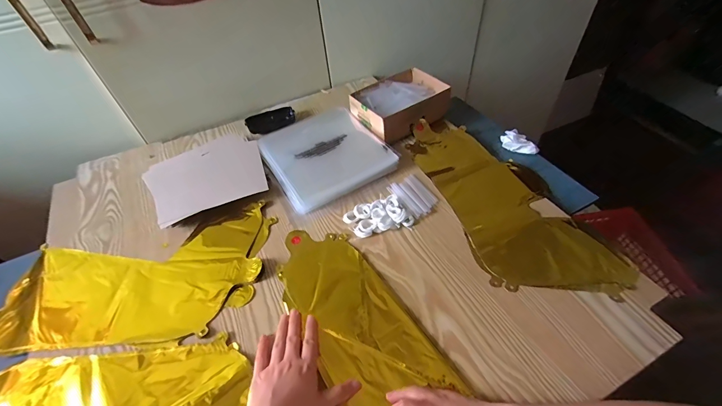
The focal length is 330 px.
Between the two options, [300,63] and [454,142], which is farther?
[300,63]

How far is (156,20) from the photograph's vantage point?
632 millimetres

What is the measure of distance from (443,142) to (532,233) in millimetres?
264

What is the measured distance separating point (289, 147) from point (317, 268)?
0.28 meters

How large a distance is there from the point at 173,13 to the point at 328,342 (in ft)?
2.21

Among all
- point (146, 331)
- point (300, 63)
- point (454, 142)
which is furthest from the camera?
point (300, 63)

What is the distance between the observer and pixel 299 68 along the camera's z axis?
0.82 metres

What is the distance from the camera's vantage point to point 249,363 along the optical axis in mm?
421

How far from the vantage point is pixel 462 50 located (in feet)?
3.60

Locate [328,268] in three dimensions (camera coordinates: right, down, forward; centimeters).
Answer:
(-5.1, 10.1, 51.0)

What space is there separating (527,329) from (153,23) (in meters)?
0.83

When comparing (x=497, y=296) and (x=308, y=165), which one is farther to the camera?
(x=308, y=165)

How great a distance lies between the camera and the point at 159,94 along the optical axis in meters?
0.70

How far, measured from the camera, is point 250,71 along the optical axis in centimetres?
78.1

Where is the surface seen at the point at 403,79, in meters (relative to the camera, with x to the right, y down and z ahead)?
(0.100, -0.291, 0.775)

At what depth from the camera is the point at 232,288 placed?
49.8 cm

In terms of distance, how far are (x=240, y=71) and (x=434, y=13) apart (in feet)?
2.22

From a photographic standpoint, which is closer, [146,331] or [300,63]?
[146,331]

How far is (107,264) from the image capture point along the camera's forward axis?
0.55 m

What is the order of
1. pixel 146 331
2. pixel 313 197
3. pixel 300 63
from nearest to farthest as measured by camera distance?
pixel 146 331 → pixel 313 197 → pixel 300 63

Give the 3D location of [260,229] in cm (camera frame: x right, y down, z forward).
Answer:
(-17.5, 4.6, 57.0)

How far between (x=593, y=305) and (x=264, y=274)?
47.4 centimetres

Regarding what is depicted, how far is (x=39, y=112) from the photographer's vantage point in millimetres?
809
